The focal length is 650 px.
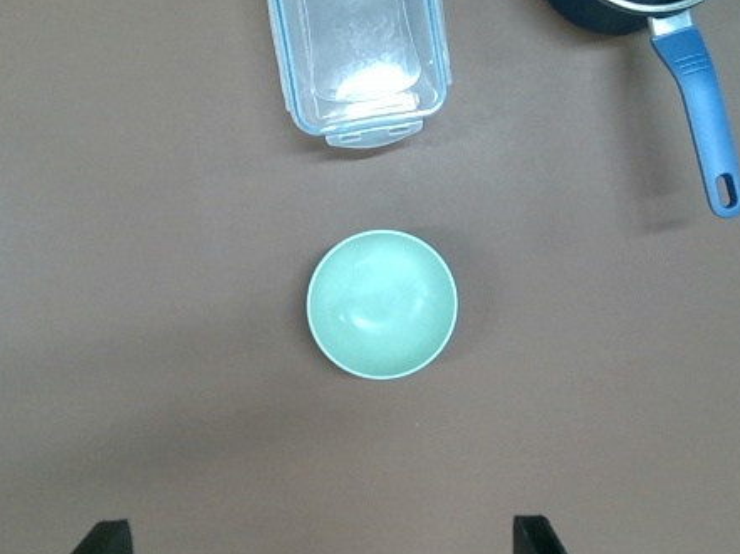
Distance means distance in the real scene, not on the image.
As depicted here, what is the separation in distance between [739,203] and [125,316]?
55.2 cm

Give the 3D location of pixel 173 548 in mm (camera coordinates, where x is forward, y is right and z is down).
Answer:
(644, -198, 274)

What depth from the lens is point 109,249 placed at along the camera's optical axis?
61.3 centimetres

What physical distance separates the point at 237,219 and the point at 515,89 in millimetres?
287

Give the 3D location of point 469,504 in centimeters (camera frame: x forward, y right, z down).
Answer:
(64.8, 10.0, 22.9)

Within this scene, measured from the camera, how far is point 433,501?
64.6 cm

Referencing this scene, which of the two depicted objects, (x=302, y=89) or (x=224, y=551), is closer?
(x=302, y=89)

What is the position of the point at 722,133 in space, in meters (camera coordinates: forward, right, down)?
(0.521, 0.282, -0.115)

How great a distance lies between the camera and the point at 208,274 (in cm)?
61.8

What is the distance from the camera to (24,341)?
619 mm

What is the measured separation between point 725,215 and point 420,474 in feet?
1.19

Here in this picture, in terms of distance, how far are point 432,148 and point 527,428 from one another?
290 mm

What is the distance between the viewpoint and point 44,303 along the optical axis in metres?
0.62

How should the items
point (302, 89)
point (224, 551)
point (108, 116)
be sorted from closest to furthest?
point (302, 89) < point (108, 116) < point (224, 551)

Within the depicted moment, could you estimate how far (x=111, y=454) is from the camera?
633 mm

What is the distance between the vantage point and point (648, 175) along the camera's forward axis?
62.0cm

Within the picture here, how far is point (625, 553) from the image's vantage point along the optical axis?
2.154 feet

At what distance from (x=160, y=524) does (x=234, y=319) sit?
0.22m

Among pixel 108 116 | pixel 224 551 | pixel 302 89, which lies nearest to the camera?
pixel 302 89

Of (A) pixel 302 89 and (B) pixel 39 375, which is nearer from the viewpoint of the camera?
(A) pixel 302 89

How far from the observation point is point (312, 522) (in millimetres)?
646

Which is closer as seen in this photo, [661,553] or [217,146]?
[217,146]

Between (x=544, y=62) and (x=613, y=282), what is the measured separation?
0.717 ft
